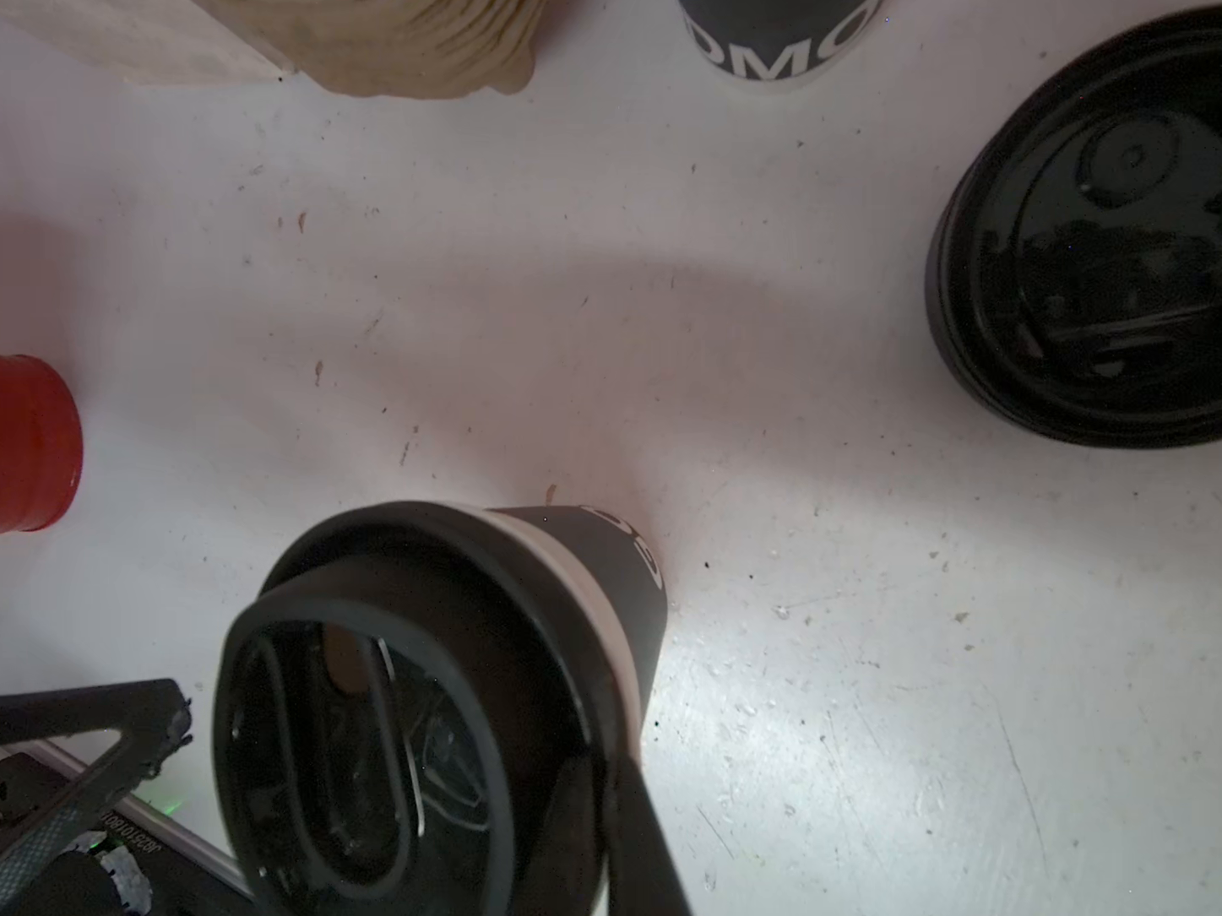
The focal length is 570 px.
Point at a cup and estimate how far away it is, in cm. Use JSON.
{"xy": [773, 16], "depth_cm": 15.7}
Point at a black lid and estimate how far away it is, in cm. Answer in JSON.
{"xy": [1184, 255], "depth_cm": 14.5}
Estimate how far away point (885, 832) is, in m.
0.20
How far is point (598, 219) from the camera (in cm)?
22.0
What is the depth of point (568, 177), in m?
0.22
